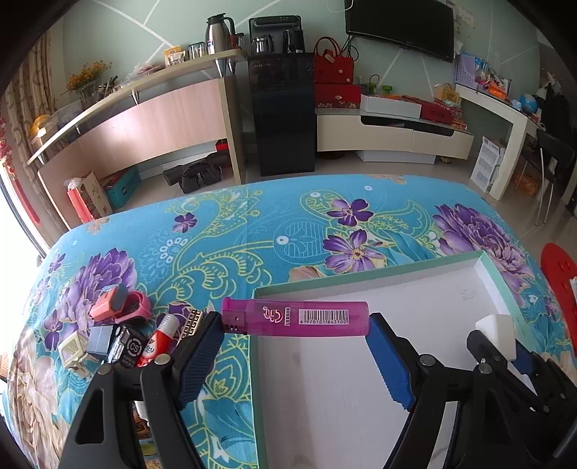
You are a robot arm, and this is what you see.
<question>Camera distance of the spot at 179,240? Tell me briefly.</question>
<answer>The spot at 179,240 has a depth from the camera of 286mm.</answer>
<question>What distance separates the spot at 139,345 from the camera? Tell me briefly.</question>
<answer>Measured from the camera, the spot at 139,345 is 172mm away.</answer>
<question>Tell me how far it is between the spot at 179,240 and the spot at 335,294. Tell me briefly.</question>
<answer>Straight-line distance, the spot at 179,240 to the spot at 335,294: 223mm.</answer>
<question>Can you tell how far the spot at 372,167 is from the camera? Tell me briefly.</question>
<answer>The spot at 372,167 lies at roughly 1286mm from the camera.</answer>
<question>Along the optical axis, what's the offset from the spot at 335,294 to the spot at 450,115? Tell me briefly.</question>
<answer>Compared with the spot at 335,294, the spot at 450,115 is farther from the lens by 886mm.</answer>
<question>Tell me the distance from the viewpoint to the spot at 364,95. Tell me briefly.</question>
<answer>From where the picture was taken, the spot at 364,95 is about 1036mm away.</answer>
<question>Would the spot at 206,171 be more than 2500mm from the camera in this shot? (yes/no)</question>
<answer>no</answer>
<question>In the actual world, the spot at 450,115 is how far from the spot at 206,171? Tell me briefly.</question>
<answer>A string stretched from the spot at 450,115 to the spot at 206,171 would measure 1768mm.</answer>
